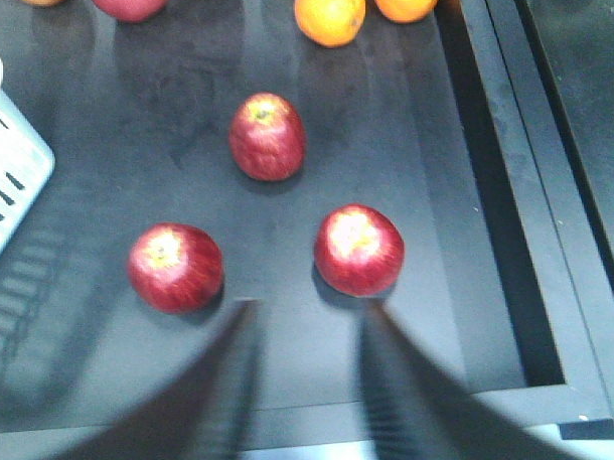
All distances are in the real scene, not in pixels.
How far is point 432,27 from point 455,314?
33.3cm

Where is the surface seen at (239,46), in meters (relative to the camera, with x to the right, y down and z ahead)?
(-0.077, -0.209, 0.565)

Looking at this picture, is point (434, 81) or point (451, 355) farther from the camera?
point (434, 81)

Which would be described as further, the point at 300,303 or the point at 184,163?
the point at 184,163

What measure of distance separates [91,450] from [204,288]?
1.118 ft

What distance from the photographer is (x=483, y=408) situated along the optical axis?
0.262ft

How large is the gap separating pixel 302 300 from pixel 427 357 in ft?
1.04

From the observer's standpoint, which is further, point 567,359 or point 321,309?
point 321,309

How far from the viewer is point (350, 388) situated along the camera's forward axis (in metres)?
0.41

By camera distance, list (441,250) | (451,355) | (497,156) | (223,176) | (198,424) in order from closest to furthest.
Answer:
(198,424) → (451,355) → (497,156) → (441,250) → (223,176)

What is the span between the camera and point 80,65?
0.57m

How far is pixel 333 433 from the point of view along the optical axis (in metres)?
0.39

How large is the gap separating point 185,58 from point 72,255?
248 millimetres

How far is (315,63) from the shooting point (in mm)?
548

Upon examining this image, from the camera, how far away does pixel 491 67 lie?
448mm

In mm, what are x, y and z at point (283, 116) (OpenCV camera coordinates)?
(-20, -101, 440)

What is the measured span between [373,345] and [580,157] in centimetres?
39.9

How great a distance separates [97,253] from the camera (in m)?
0.47

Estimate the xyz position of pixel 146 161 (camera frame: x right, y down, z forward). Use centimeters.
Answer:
(-16.3, -7.0, 51.2)

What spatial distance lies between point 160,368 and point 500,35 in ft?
1.36

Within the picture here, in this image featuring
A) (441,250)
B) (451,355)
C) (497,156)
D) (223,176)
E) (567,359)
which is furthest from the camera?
(223,176)

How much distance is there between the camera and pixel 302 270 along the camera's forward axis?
18.04 inches

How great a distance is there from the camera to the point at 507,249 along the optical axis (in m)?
0.42
